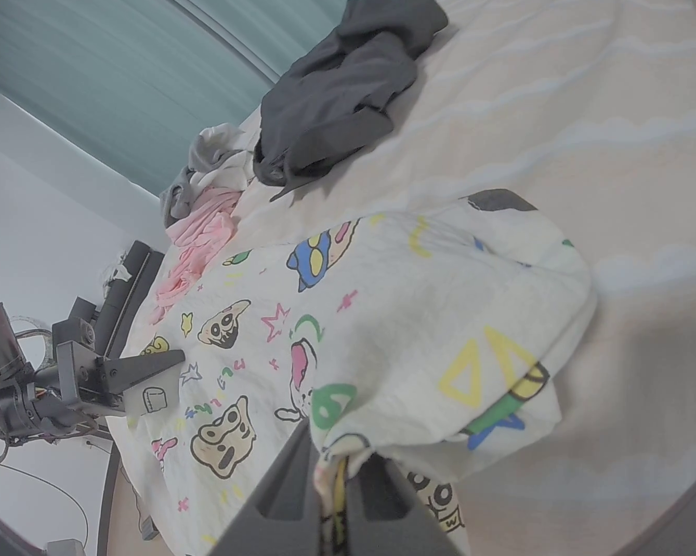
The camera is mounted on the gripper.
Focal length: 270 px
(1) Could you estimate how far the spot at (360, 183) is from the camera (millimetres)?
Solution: 226 mm
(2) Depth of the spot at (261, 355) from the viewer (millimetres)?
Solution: 174 mm
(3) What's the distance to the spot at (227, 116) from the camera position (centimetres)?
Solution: 143.0 cm
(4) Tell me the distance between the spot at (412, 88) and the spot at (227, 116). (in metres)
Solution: 1.650 m
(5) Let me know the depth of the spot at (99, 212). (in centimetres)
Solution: 161.1 cm
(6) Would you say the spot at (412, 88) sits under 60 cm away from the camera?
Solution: Yes
